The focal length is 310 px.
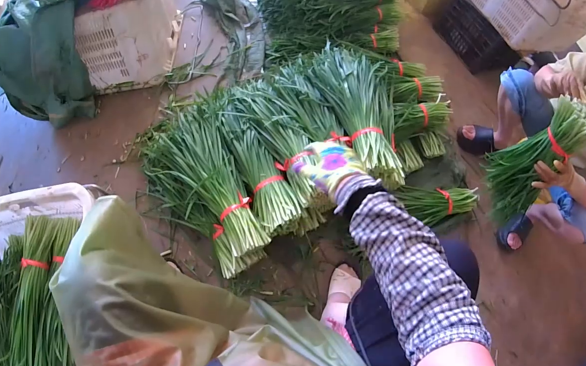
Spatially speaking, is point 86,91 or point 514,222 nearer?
point 86,91

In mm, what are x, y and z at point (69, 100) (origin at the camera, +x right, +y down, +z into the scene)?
(-791, -332, 854)

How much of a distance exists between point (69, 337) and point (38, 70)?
962 millimetres

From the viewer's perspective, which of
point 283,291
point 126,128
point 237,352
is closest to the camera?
point 237,352

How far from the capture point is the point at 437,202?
0.913 metres

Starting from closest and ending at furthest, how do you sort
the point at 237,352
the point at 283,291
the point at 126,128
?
the point at 237,352 → the point at 283,291 → the point at 126,128

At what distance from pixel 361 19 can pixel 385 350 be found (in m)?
1.179

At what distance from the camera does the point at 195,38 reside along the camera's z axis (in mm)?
1161

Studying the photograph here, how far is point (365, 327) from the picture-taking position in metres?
0.425

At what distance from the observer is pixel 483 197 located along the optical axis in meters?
1.020

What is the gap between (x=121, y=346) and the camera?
305 mm

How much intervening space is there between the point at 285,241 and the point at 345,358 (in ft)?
1.906

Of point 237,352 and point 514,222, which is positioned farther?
point 514,222

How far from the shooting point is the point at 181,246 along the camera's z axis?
0.824 metres

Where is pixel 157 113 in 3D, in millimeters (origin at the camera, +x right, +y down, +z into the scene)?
(-466, -253, 971)

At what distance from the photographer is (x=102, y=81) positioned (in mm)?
967

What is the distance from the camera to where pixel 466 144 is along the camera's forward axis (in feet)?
3.688

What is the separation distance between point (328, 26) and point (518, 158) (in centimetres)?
79.7

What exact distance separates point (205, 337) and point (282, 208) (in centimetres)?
38.1

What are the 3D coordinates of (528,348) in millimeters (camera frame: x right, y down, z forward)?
(988, 639, 843)

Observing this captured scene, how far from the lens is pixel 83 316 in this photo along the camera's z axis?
11.57 inches

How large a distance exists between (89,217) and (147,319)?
19.1 centimetres
